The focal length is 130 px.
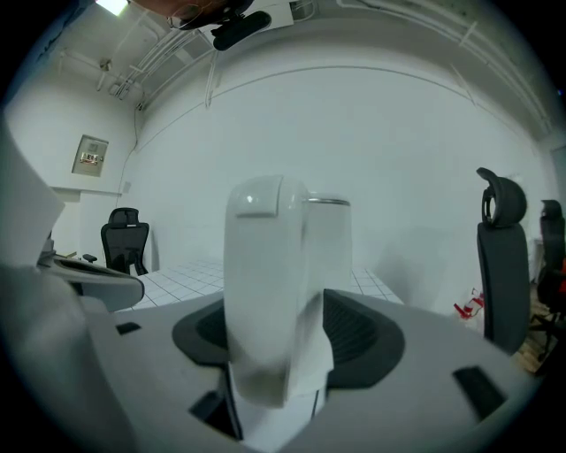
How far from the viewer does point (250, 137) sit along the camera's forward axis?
0.700 m

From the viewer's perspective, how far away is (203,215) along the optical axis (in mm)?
799

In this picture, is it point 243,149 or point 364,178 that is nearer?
point 364,178

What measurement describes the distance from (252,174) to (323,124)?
474 mm

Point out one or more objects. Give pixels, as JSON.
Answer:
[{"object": "kettle handle", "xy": [266, 293]}]

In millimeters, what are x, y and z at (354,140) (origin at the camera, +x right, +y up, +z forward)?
(356, 431, 562)

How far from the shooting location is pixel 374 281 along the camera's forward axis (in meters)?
0.399

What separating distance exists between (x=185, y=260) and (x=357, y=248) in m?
1.153

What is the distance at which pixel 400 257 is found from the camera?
1.729ft

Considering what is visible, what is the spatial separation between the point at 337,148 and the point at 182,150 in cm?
115.5

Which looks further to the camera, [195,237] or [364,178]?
[195,237]

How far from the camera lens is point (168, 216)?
907 mm

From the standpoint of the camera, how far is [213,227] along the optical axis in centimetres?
78.0

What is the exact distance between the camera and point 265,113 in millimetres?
672

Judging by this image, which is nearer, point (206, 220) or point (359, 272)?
point (359, 272)

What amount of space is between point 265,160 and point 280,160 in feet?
0.281

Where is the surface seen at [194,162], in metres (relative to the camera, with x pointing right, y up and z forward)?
(-0.659, 0.463, 0.819)

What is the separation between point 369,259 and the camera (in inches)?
22.33
